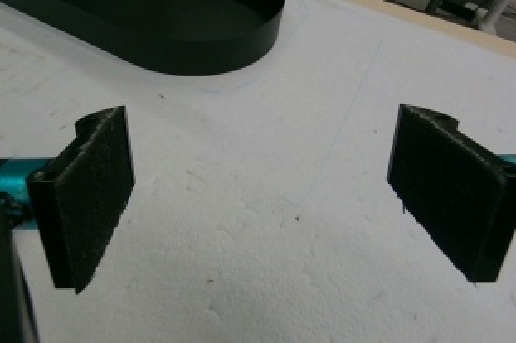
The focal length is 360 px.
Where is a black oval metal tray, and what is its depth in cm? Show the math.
Position in the image: (176, 9)
Opposite edges: (25, 11), (281, 11)
Size in pixels = 281 − 25 = 256 px
Real size ≈ 21.1 cm
Distance = focal length × real size / size in pixels = 360 × 21.1 / 256 = 29.7 cm
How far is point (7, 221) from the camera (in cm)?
6.5
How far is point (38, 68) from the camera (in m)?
0.254
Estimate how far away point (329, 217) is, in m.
0.192
